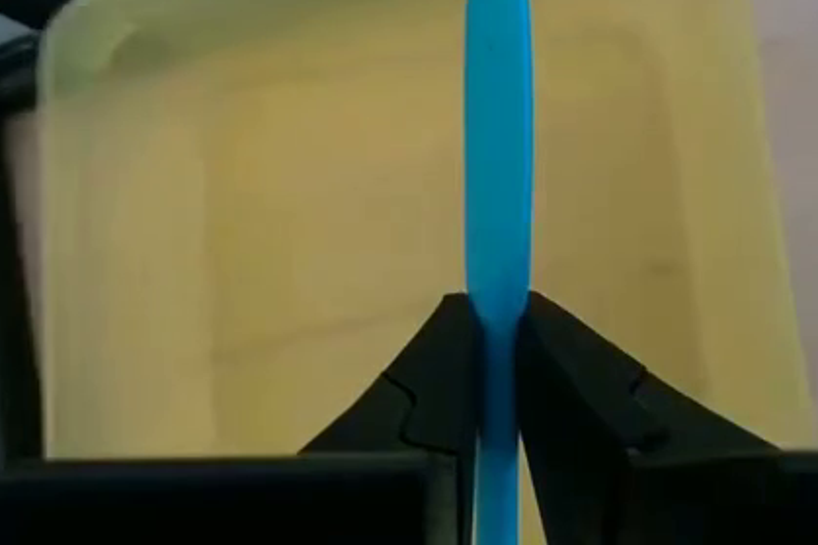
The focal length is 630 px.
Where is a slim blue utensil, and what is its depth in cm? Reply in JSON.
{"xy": [494, 141], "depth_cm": 10.0}
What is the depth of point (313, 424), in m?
0.223
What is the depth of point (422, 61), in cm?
23.0
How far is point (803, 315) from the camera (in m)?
0.196
